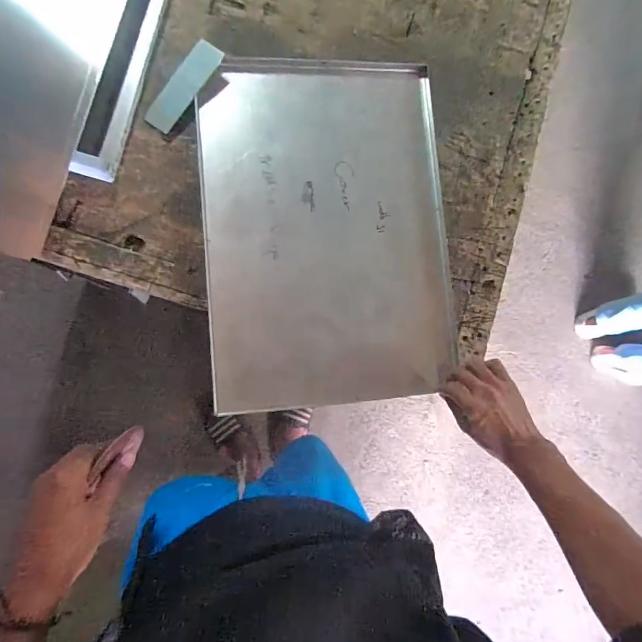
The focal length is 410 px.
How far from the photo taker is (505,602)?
1.420 metres

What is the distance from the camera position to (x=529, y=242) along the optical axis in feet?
5.161

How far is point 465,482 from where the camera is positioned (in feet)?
4.670

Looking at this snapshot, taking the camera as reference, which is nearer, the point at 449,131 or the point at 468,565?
the point at 449,131

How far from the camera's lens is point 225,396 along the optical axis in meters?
0.550

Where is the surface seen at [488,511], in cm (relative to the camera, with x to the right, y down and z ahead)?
(58.2, 66.4, 142.9)

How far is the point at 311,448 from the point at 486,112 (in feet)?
2.081

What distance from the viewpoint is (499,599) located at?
141.8 cm

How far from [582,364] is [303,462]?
1.297 m

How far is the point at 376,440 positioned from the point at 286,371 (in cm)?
90.4

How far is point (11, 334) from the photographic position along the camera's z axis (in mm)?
1302

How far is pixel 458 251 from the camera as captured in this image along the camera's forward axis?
63.3 cm

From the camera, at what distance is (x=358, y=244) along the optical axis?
60.2 centimetres

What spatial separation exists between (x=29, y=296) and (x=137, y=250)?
40.88 inches

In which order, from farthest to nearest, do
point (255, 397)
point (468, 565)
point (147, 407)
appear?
point (468, 565)
point (147, 407)
point (255, 397)

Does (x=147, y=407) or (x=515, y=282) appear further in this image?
(x=515, y=282)

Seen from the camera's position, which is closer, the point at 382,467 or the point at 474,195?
the point at 474,195

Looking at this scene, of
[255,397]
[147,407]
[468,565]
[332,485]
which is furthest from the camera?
[468,565]

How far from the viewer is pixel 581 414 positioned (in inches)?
60.00

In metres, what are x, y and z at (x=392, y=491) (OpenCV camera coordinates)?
(0.243, 0.578, 1.394)

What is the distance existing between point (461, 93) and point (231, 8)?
37.6 cm

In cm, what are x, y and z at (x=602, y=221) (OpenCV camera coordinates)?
(113.4, -40.2, 165.4)

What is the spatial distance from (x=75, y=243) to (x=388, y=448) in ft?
3.796
